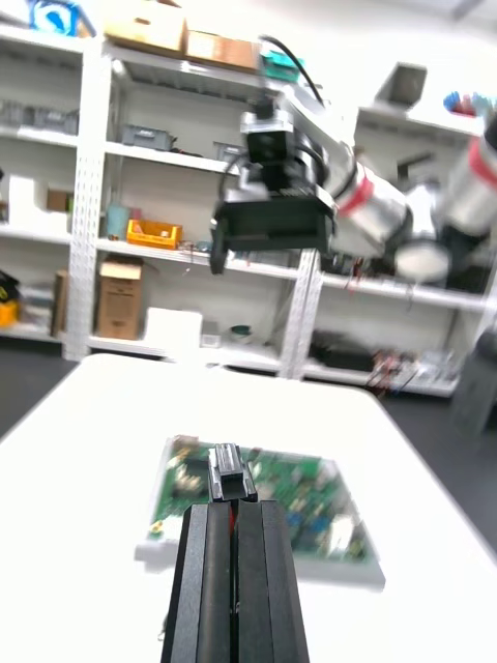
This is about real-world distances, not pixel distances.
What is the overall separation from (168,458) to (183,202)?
98.19 inches

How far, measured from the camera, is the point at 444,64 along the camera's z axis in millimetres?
2669

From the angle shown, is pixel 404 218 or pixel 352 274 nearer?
pixel 404 218

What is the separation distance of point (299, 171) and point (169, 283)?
8.074 feet

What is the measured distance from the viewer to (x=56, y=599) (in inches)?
16.07

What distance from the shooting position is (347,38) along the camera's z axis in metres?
2.596

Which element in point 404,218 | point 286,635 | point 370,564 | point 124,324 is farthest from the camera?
point 124,324

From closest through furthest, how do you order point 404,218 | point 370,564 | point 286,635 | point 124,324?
point 286,635 → point 370,564 → point 404,218 → point 124,324

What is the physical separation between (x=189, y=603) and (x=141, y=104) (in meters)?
2.818

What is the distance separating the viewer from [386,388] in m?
2.868

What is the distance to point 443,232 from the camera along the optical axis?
0.539m

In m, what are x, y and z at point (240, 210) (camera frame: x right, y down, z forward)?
(-0.004, -0.118, 0.401)

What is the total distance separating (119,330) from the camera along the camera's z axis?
2.520 metres

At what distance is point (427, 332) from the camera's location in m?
3.126

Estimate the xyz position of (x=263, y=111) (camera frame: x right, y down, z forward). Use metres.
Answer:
(0.016, -0.195, 0.360)

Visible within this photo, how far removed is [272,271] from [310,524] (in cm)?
231.5

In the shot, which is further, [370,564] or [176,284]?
[176,284]

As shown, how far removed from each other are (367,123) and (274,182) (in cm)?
281.9

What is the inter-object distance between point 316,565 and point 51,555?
1.050 feet

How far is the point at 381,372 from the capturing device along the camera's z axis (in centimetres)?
285.5

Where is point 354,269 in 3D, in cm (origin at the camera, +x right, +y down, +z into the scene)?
(72.6, -39.9, 269.5)

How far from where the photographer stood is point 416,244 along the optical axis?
22.08 inches

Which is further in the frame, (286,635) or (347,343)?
(347,343)
